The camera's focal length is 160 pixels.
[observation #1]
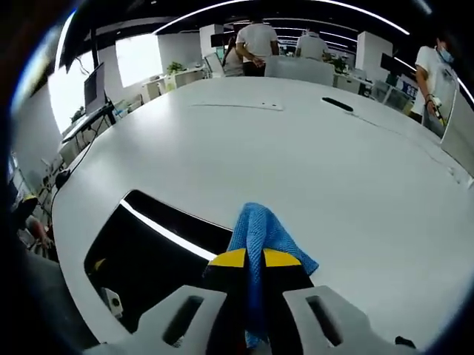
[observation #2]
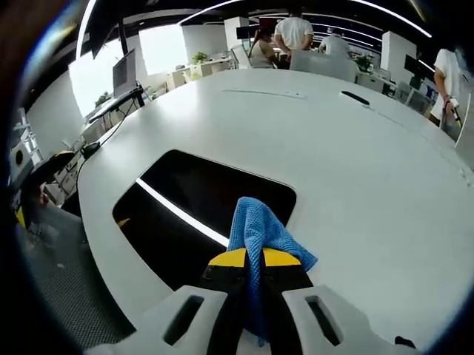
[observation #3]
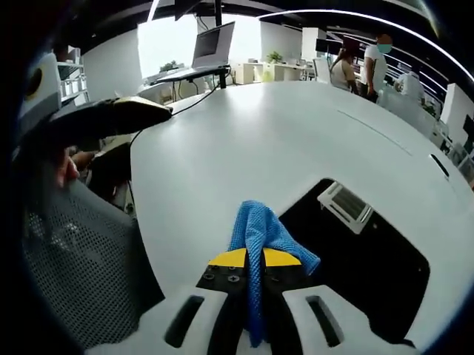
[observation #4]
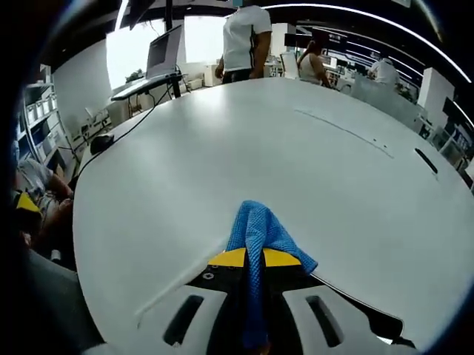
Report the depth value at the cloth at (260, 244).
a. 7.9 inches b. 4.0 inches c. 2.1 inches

b.

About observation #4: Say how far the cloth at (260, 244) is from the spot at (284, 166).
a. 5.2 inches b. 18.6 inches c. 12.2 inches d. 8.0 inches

a.

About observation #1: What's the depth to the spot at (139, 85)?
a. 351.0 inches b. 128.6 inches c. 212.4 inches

b.

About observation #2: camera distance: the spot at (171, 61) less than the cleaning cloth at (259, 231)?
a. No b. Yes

a.

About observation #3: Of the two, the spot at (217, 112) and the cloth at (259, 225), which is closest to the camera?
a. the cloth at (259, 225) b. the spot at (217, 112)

a.

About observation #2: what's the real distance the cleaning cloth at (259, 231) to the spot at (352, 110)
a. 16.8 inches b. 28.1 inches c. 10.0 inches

a.

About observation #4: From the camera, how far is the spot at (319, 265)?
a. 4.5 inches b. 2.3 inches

a.

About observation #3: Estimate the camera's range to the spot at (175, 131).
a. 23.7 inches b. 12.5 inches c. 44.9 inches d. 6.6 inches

b.

